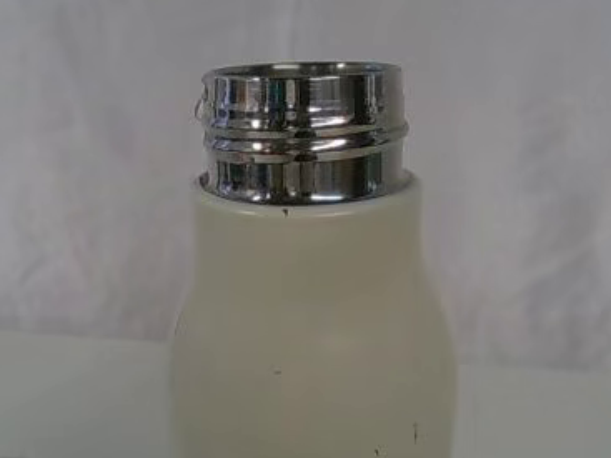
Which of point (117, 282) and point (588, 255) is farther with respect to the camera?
point (117, 282)

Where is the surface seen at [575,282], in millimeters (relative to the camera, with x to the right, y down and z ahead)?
(206, 41, 504)

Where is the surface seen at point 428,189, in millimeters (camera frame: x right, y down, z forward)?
(93, -29, 504)

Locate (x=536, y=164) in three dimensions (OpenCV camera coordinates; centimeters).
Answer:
(16.8, -4.6, 48.6)

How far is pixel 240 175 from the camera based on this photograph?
0.126m

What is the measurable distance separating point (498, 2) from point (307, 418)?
40.9 cm

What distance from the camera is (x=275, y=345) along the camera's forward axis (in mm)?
125

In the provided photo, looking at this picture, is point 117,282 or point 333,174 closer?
point 333,174

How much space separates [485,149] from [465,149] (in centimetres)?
1.4

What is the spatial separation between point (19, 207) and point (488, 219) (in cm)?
39.9

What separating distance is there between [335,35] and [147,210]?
0.207 m

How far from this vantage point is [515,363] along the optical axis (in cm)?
52.9

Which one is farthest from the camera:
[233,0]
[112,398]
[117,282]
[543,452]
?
[117,282]

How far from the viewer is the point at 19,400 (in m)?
0.437

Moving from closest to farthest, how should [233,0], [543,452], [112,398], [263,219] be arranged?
1. [263,219]
2. [543,452]
3. [112,398]
4. [233,0]

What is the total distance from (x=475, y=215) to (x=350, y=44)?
0.513 ft

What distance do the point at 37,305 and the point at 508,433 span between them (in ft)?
1.434

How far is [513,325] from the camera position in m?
0.521

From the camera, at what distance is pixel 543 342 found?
521 millimetres

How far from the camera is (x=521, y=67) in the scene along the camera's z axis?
471 mm

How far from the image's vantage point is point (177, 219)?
54.6cm

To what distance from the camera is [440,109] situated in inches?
19.19

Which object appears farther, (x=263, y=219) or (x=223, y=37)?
(x=223, y=37)
